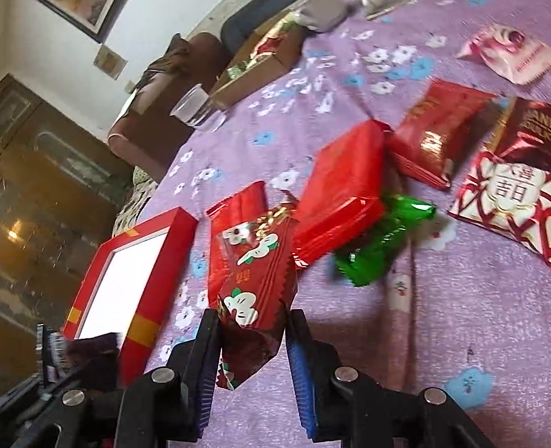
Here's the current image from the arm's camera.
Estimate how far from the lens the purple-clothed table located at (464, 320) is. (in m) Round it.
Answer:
0.1 m
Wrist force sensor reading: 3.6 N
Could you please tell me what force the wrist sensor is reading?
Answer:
3.6 N
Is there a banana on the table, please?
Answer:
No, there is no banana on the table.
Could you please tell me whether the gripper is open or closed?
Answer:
Closed on a packet
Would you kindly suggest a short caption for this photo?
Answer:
Gripper and shiny packets on a purple floral tablecloth
